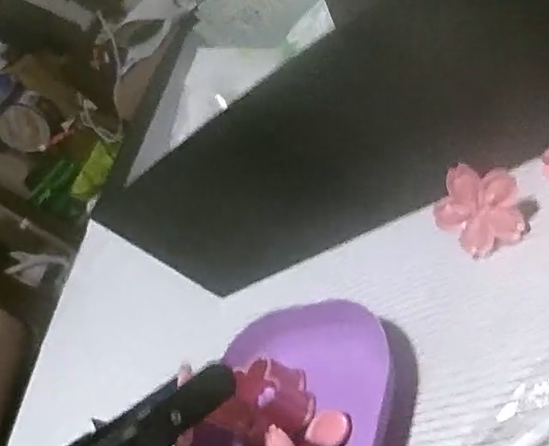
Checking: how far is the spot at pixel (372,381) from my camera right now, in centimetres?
24.2 centimetres
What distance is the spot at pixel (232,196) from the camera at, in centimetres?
30.8 centimetres
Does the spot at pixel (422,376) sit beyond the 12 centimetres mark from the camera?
yep
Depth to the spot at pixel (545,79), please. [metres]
0.218 metres
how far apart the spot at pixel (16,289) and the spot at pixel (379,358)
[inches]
42.9 inches
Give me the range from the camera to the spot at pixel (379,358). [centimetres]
24.2 centimetres
